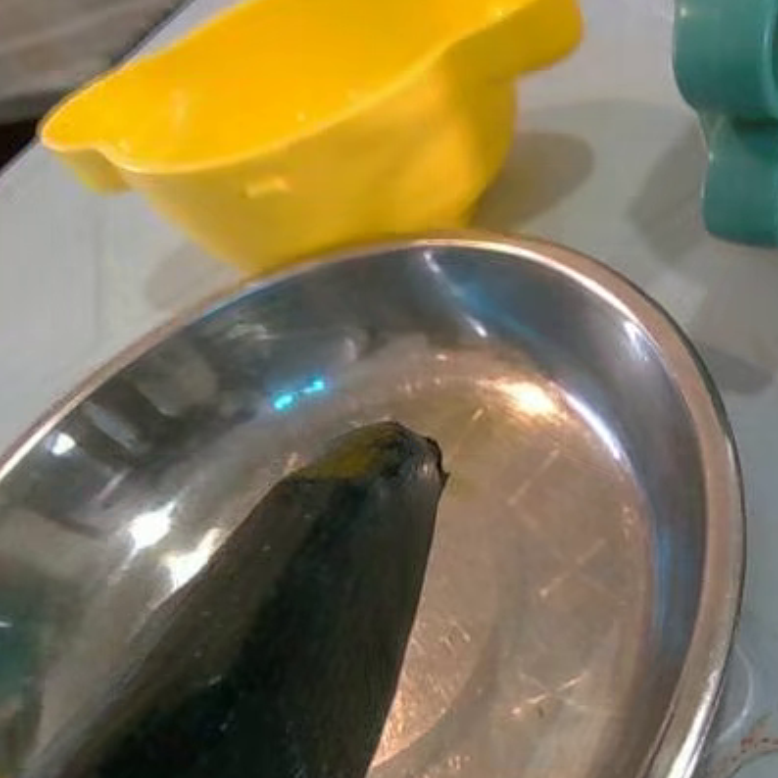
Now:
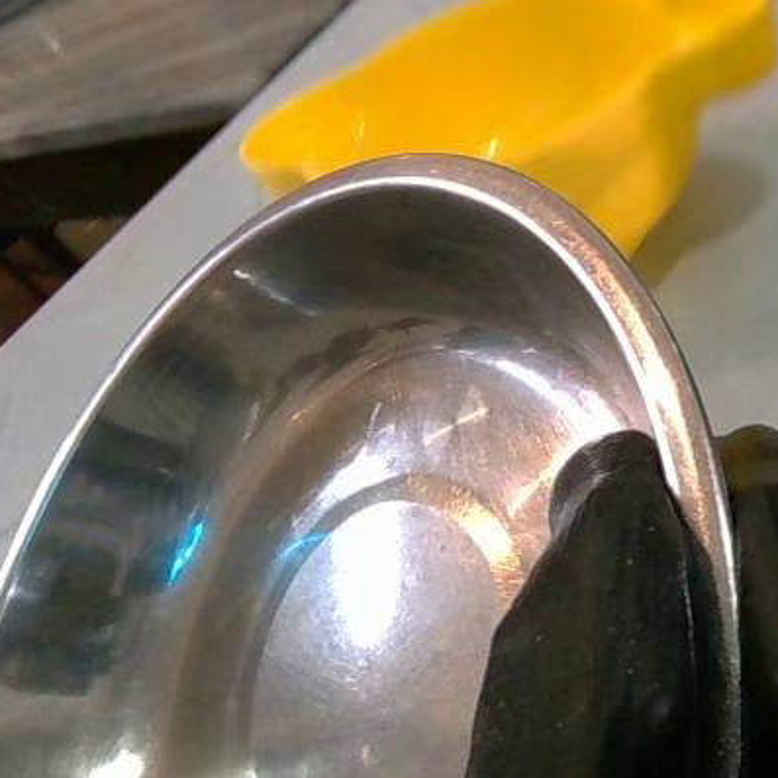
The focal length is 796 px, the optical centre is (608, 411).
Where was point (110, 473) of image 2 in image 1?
out of view
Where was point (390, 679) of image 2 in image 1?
hidden
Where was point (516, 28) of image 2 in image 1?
[335, 6]
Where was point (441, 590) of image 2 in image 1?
hidden
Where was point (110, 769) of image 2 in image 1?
out of view
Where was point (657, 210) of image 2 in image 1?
[472, 184]
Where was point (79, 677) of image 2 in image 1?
out of view
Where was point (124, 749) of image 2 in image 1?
out of view
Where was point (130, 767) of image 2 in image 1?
out of view
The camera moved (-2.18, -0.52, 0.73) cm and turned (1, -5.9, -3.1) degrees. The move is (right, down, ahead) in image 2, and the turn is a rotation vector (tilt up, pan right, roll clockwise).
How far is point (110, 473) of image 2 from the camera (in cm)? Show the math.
Same point in image 1: out of view, so can't triangulate
Estimated depth ~ 15.7 cm
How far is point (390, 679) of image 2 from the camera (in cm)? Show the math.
Same point in image 1: hidden, so can't triangulate
Estimated depth ~ 13.5 cm
